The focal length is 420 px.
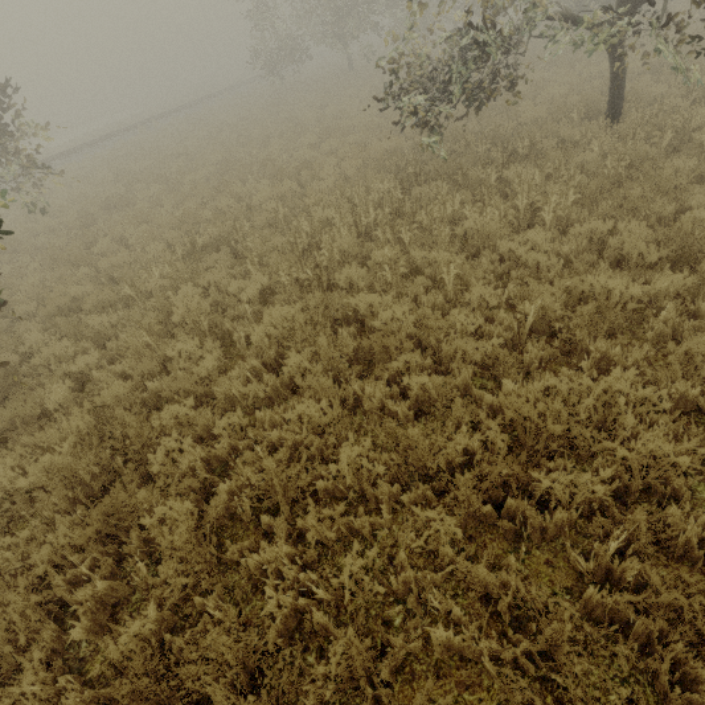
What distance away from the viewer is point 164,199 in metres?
14.0

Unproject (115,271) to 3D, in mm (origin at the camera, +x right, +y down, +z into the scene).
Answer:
(-5482, -1826, 9996)

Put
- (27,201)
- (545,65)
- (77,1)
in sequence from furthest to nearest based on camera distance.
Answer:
(77,1) → (545,65) → (27,201)

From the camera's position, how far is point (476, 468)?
3700 mm

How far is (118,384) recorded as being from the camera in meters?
6.00

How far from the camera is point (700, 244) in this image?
19.1 feet

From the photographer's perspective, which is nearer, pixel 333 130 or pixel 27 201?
pixel 27 201

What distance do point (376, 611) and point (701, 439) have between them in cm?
329

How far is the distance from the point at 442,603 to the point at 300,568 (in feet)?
4.17

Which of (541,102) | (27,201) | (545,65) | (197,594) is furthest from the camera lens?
(545,65)

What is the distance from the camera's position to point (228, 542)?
391 cm

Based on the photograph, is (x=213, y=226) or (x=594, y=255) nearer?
(x=594, y=255)

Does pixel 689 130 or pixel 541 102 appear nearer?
pixel 689 130

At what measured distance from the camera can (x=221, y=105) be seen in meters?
33.2

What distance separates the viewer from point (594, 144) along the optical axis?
9566 millimetres

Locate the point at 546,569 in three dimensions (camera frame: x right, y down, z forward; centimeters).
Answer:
(156, 175, 327)

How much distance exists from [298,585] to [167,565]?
4.19 feet

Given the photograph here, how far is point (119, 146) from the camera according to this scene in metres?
28.9

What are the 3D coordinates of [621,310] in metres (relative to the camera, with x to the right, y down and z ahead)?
(3.52, -0.53, 5.56)

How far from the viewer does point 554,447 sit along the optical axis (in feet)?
12.3

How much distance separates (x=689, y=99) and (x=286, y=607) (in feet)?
43.9
